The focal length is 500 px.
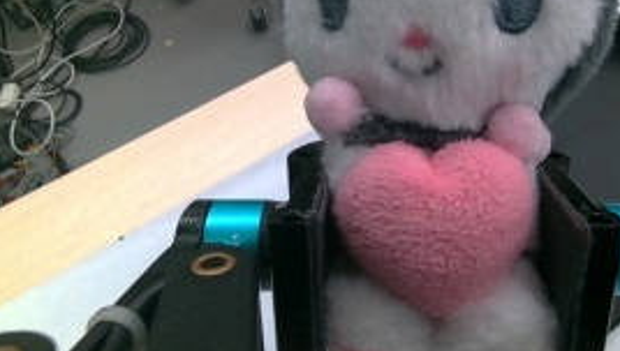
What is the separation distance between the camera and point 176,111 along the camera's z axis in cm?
123.6

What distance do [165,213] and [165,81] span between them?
1048mm

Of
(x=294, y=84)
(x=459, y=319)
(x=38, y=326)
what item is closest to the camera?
(x=459, y=319)

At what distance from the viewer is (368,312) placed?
0.08m

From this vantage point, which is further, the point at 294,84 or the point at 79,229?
the point at 294,84

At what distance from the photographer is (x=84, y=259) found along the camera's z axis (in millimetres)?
305

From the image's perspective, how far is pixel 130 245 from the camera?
1.002 feet

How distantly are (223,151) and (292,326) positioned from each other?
285 mm

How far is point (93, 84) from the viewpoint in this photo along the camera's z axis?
4.304 feet

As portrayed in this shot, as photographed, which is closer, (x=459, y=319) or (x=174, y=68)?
(x=459, y=319)

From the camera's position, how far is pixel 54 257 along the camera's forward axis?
0.33m

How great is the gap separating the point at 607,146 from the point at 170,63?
3.906ft

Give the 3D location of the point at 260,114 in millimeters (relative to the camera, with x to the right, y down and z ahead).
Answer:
(-35, -45, 370)

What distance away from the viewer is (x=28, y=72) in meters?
1.35

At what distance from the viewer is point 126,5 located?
145.8 cm

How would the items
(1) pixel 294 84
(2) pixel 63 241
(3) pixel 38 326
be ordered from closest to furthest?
(3) pixel 38 326 → (2) pixel 63 241 → (1) pixel 294 84

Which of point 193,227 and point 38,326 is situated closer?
point 193,227

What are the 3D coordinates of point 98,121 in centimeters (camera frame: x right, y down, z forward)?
(-49.2, -13.0, 125.0)

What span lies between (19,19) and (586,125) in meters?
1.49

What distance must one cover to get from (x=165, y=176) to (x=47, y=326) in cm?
11.1

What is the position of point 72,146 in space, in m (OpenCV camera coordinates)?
(-0.534, -0.068, 1.220)

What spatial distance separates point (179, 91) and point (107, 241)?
99.1cm

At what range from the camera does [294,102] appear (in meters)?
0.37
